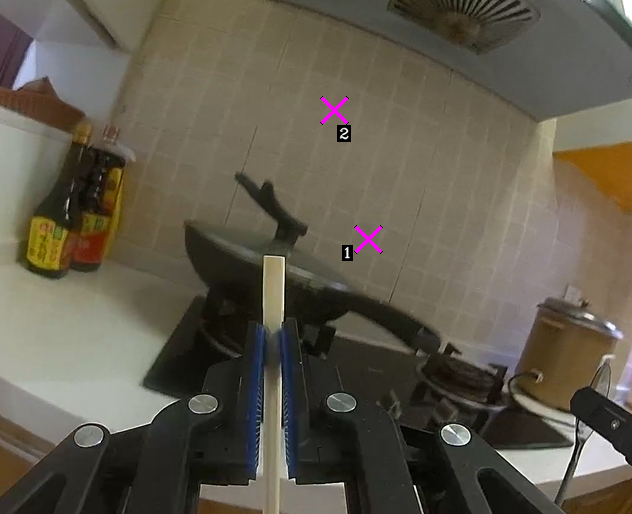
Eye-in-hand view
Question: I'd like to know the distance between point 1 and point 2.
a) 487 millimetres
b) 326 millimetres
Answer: b) 326 millimetres

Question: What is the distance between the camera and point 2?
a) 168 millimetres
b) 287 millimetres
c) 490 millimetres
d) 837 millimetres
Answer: d) 837 millimetres

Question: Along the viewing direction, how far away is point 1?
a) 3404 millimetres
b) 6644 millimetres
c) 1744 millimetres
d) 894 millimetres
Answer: d) 894 millimetres

